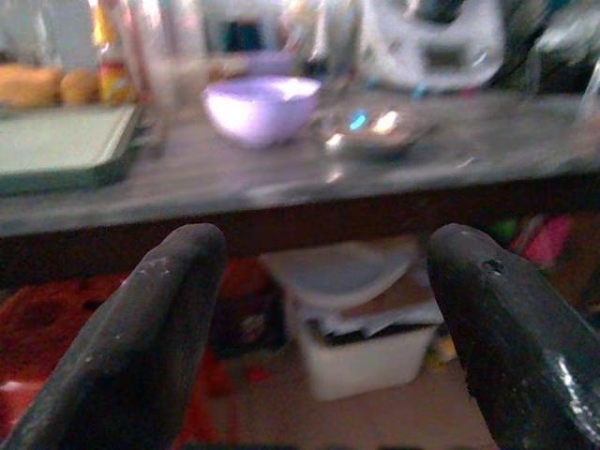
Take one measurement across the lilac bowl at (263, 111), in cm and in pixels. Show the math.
Physical span ≈ 12.6 cm
Endpoints: (207, 111), (313, 111)
Span in pixels = 313 − 207 = 106 px
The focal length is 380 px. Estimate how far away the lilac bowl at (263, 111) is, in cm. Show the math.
Depth = focal length × physical span / span in pixels = 380 × 12.6 / 106 = 45.2 cm
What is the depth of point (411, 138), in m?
0.42
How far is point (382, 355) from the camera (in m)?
0.90
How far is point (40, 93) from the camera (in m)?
0.63
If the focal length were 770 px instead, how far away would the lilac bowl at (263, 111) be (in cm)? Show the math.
Depth = focal length × physical span / span in pixels = 770 × 12.6 / 106 = 91.5 cm
